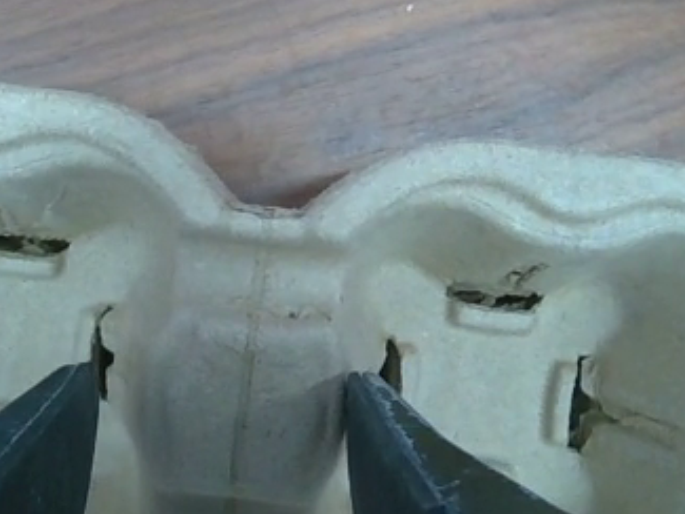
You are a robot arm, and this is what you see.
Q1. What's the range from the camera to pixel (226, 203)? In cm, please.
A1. Roughly 14.1 cm.

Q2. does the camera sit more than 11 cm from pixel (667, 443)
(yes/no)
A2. Yes.

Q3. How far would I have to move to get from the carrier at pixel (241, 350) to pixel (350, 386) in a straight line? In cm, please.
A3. Roughly 2.0 cm.

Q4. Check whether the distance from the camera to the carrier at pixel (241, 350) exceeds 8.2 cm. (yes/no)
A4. Yes.

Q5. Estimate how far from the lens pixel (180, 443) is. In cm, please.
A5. Roughly 14.1 cm.

